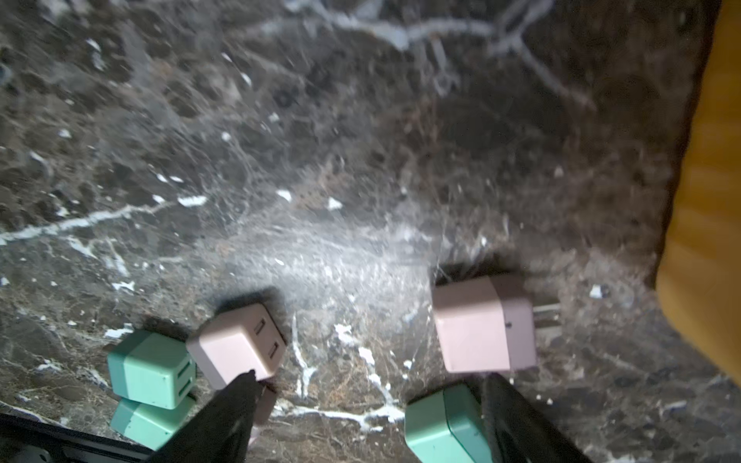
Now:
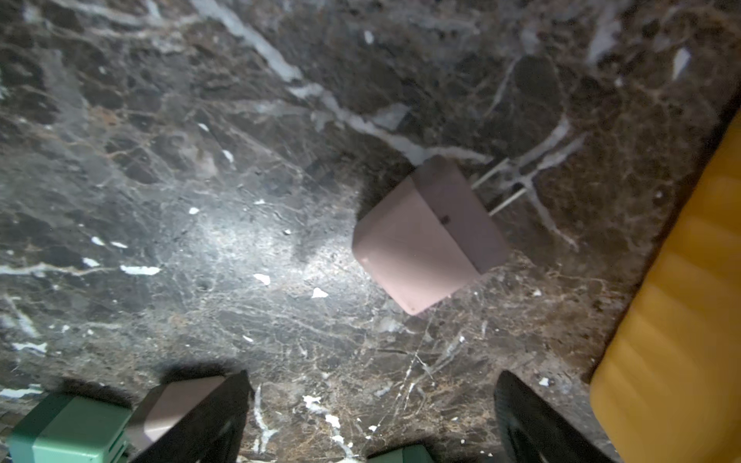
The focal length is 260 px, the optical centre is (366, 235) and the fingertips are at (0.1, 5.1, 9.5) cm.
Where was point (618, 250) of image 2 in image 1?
[647, 100]
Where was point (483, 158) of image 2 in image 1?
[464, 24]
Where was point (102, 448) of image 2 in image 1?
[172, 370]
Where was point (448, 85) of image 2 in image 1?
out of view
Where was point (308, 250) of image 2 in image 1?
[318, 158]
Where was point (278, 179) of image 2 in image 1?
[286, 91]
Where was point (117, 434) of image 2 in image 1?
[184, 362]
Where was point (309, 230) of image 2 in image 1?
[317, 136]
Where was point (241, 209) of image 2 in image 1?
[260, 127]
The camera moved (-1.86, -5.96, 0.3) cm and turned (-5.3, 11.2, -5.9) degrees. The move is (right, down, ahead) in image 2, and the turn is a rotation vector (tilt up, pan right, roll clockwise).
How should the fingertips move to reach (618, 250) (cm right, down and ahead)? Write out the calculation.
Same point in image 1: (647, 100)
Lens distortion: small
Without the rotation = (647, 100) rotated by (5.3, -11.2, 5.9) degrees = (575, 118)
Disparity in y = 118 - 250 = -132 px
Pixels from centre = 118 - 235 = -117 px
Depth = (focal length * move down - pixels from centre * move ahead) / disparity = (260 * (-5.96) - (-117) * 0.3) / (-132) = (-1549.6 - (-35.1)) / (-132) = -1514.5 / (-132) = 11.5 cm
Right of the camera = (x - centre x) * depth / focal length = (618 - 366) * 11.5 / 260 = 11.1 cm
Down from the camera = (y - centre y) * depth / focal length = (250 - 235) * 11.5 / 260 = 0.7 cm
Offset = (right, down, depth) - fingertips = (11.1, 0.7, 11.5) - (0.1, 5.1, 9.5) = (11.0, -4.4, 2.0) cm
Between the fingers? no
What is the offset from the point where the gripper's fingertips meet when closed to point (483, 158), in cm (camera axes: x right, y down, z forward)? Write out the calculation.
Same point in image 1: (464, 24)
Lens distortion: small
Without the rotation = (464, 24) rotated by (5.3, -11.2, 5.9) degrees = (437, 5)
Disparity in y = 5 - 158 = -153 px
Pixels from centre = 5 - 235 = -230 px
Depth = (focal length * move down - pixels from centre * move ahead) / disparity = (260 * (-5.96) - (-230) * 0.3) / (-153) = (-1549.6 - (-69)) / (-153) = -1480.6 / (-153) = 9.7 cm
Right of the camera ~ 4.4 cm
Down from the camera ~ -2.7 cm
Offset = (right, down, depth) - fingertips = (4.4, -2.7, 9.7) - (0.1, 5.1, 9.5) = (4.3, -7.8, 0.2) cm
Between the fingers? no
